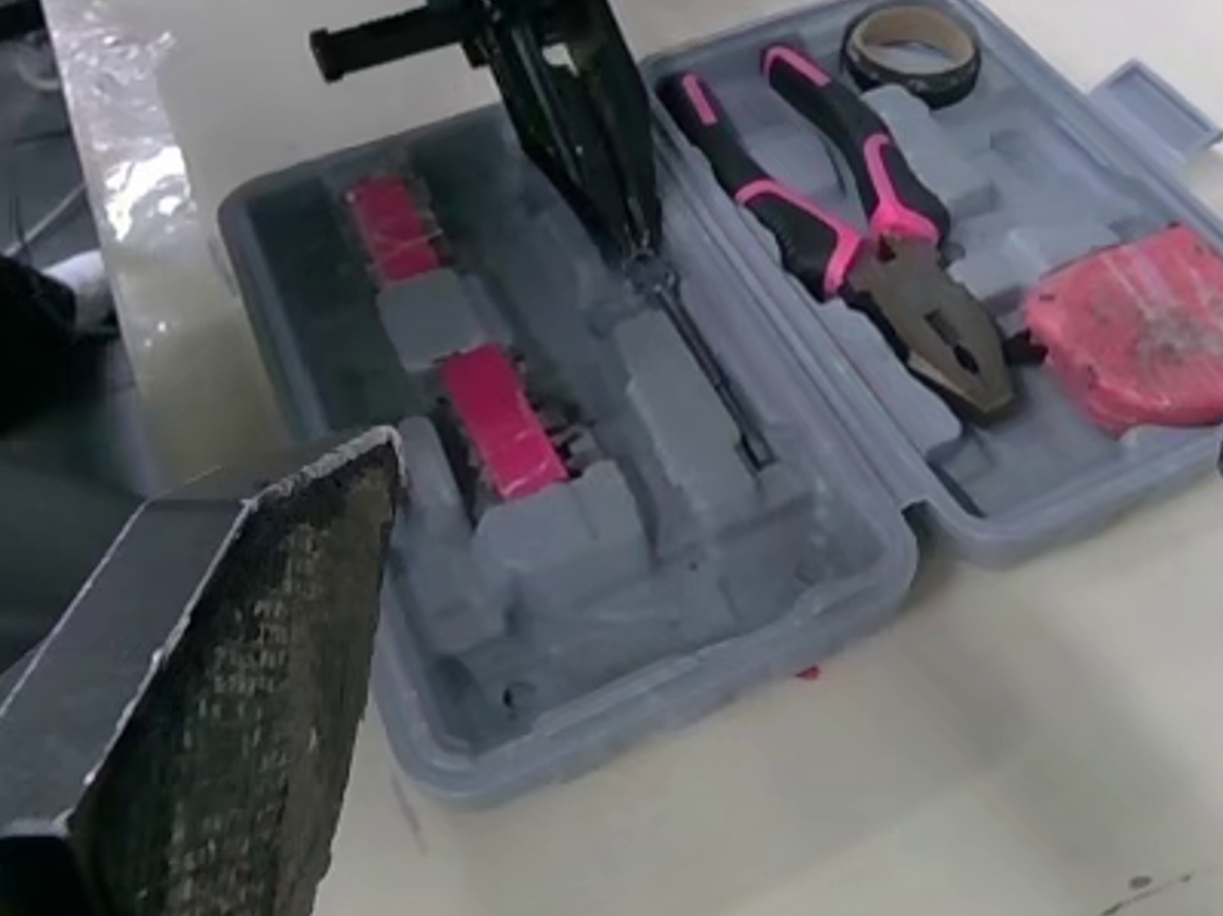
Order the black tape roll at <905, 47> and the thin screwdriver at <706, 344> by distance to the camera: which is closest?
Between the black tape roll at <905, 47> and the thin screwdriver at <706, 344>, the one closer to the camera is the thin screwdriver.
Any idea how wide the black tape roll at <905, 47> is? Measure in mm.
The black tape roll at <905, 47> has a width of 42 mm.
